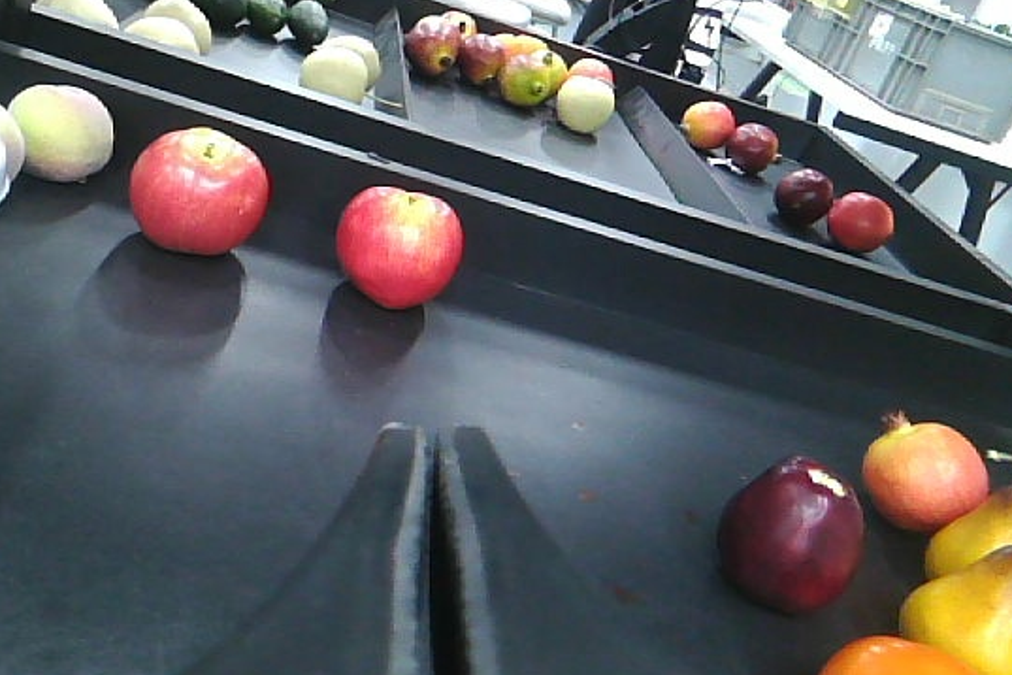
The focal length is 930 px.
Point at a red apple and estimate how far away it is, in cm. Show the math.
Pixel: (198, 183)
Endpoints: (130, 190), (268, 190)
Apparent size = 268 - 130 = 138 px
Physical size ≈ 9.8 cm
Distance = focal length × physical size / apparent size = 930 × 9.8 / 138 = 66.0 cm
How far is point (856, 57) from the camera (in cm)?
228.1
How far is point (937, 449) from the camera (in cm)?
65.0
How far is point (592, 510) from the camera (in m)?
0.587
